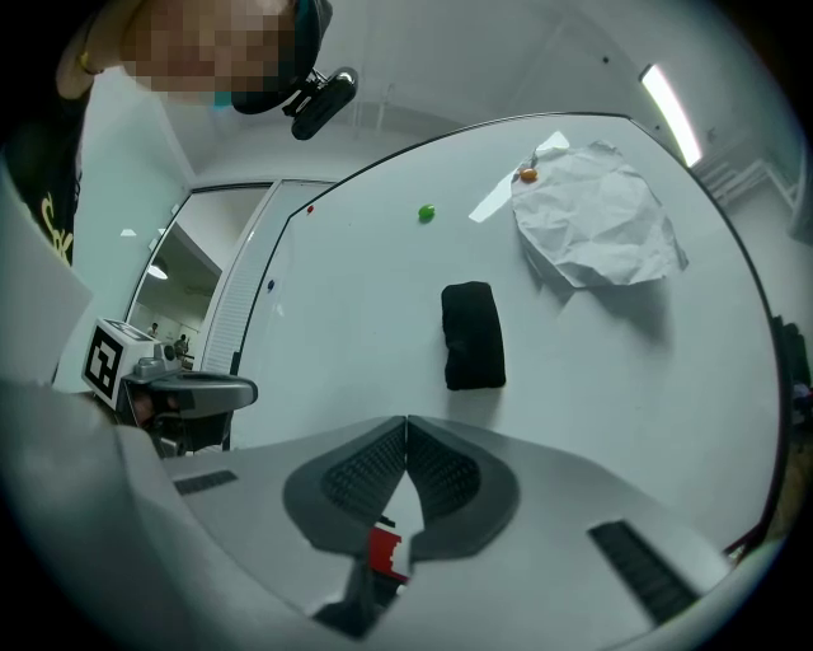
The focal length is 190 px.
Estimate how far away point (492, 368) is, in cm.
16.4
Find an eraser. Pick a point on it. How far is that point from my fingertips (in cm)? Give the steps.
Where the fingertips would meet: pixel (396, 414), depth ≈ 10.7 cm
Eraser: pixel (473, 336), depth ≈ 17.4 cm
Forward = object depth − fingertip depth = 17.4 − 10.7 = 6.7 cm
Right of the fingertips ≈ 6.8 cm
Down from the fingertips ≈ -4.2 cm
Total distance = √(forward² + right² + down²) = √(6.7² + 6.8² + (-4.2)²) = 10.4 cm
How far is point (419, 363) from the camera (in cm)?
23.5
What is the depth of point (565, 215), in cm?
19.5
